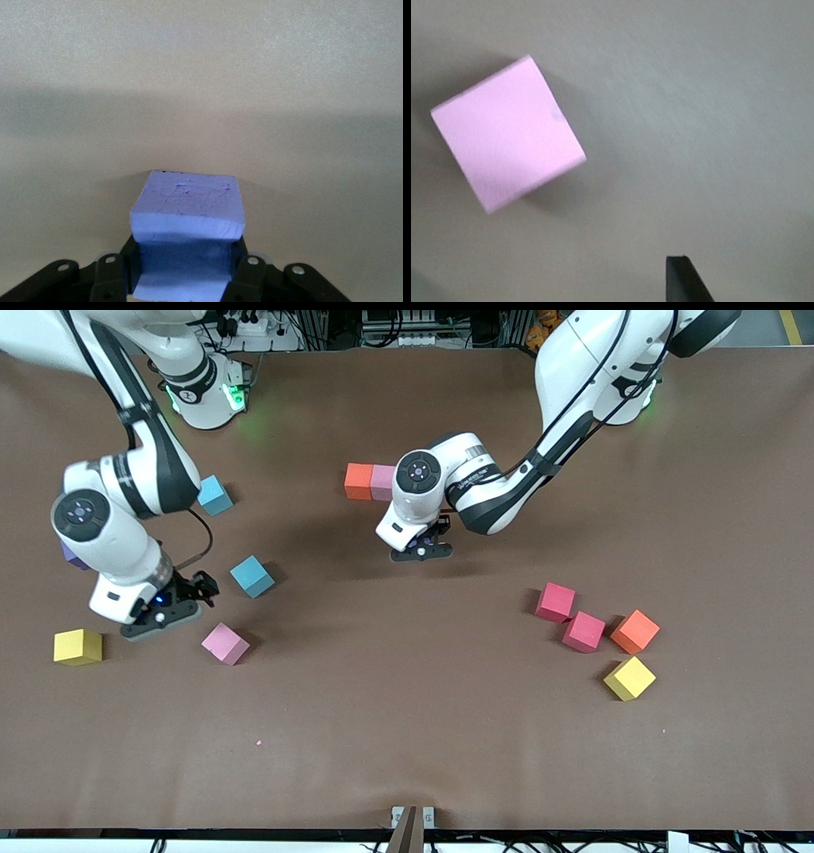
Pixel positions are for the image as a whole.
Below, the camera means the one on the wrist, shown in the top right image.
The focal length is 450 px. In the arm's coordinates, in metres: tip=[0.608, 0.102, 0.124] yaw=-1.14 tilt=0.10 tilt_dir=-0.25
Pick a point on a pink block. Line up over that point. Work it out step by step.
Pink block: at (507, 132)
Spot straight below the gripper: (534, 184)
Offset right in the image ≈ -0.013 m
Offset up in the image ≈ 0.041 m
Image right, in the arm's axes = (cos(yaw), sin(yaw)) = (cos(-1.14), sin(-1.14)) = (0.418, -0.909)
Image up, in the arm's axes = (-sin(yaw), cos(yaw)) = (0.909, 0.418)
Move = offset right × image right + offset up × image up = -0.013 × (0.418, -0.909) + 0.041 × (0.909, 0.418) = (0.032, 0.029) m
New position = tip + move = (0.608, 0.102) + (0.032, 0.029) = (0.640, 0.131) m
Length of the move = √(0.032² + 0.029²) = 0.043 m
Already lined up (within 0.02 m)? 0.043 ≥ 0.02, so no
